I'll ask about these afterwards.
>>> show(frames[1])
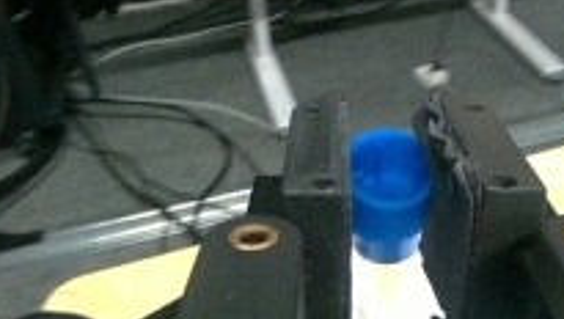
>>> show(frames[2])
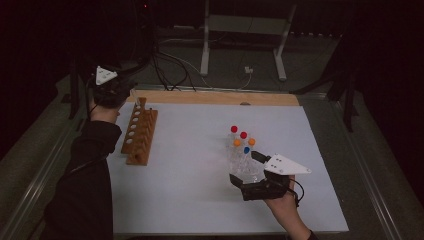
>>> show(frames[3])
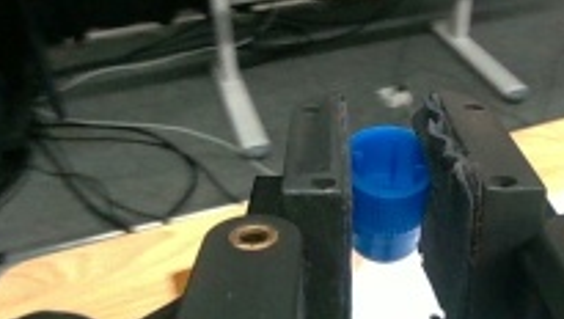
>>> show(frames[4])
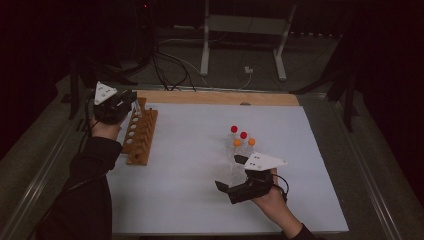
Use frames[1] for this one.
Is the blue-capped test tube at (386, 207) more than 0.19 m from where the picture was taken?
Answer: no
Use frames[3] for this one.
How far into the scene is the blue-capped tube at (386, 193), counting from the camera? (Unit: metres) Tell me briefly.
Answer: 0.091 m or so.
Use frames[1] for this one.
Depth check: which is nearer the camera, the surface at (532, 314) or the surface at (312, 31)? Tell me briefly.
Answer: I'd say the surface at (532, 314).
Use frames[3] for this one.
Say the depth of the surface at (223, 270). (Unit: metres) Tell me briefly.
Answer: 0.067 m from the camera.
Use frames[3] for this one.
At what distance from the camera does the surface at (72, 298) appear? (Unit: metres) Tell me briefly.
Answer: The depth is 0.389 m.
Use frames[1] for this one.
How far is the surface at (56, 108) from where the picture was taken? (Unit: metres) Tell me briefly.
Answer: Roughly 1.424 m.
